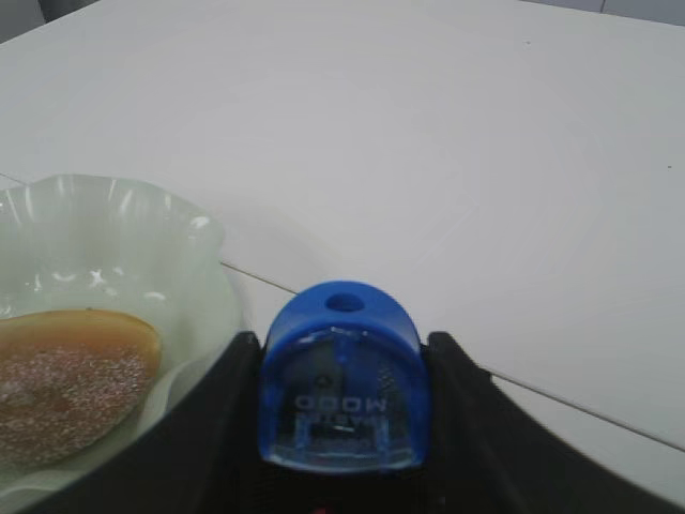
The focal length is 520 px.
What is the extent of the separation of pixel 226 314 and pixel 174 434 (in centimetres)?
19.8

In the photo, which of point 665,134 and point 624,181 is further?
point 665,134

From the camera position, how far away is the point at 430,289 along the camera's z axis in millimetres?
338

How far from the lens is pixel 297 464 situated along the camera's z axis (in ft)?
0.343

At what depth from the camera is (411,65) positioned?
57.8 centimetres

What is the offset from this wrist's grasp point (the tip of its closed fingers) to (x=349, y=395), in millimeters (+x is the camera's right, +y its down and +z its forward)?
(2, 5, -20)

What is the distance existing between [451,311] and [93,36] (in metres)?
0.585

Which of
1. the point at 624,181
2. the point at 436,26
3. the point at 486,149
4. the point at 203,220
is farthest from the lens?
the point at 436,26

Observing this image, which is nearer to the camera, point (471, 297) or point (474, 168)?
point (471, 297)

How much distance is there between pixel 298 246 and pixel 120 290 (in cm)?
11.8

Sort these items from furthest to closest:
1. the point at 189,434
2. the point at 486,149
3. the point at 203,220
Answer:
1. the point at 486,149
2. the point at 203,220
3. the point at 189,434

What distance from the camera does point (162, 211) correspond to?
0.328 meters

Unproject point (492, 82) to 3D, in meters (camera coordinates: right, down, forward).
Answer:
(0.153, -0.158, 0.544)

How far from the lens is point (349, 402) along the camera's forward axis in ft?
0.333

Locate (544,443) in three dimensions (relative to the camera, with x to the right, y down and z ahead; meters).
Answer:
(0.028, 0.029, 0.075)

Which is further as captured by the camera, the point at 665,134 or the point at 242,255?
the point at 665,134

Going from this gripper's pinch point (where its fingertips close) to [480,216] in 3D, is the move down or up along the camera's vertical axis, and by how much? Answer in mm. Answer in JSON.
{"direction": "up", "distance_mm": 40}

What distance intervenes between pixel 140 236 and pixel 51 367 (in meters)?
0.117

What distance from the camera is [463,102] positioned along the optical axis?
515 millimetres

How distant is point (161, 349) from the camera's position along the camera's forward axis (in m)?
0.272

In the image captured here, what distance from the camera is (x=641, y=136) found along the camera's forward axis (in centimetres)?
46.2

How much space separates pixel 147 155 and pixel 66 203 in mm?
130

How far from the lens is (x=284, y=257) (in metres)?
0.362

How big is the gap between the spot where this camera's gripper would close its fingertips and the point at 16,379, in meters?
0.176

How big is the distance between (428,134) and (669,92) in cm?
25.0

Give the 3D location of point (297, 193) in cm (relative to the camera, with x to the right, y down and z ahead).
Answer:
(-3.8, -3.4, 41.5)

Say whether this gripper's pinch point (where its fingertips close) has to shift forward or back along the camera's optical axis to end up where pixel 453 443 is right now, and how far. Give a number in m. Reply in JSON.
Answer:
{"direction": "back", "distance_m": 0.031}
